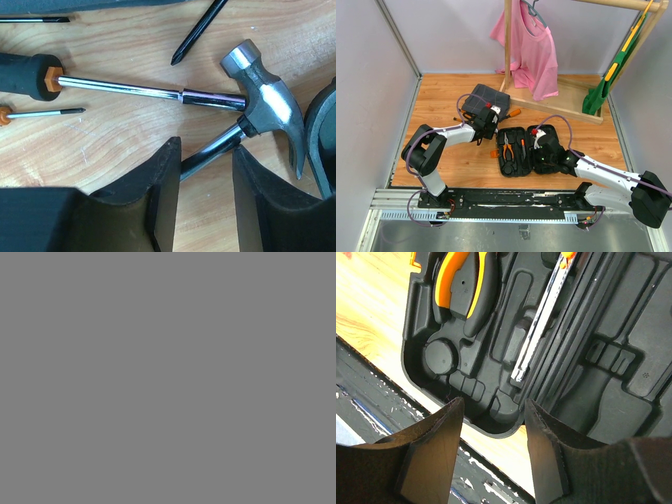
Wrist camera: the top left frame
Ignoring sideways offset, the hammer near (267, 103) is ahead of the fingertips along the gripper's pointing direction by 5 millimetres.
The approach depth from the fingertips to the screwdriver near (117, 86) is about 22 millimetres.
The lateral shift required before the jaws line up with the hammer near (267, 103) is 29 millimetres to the right.
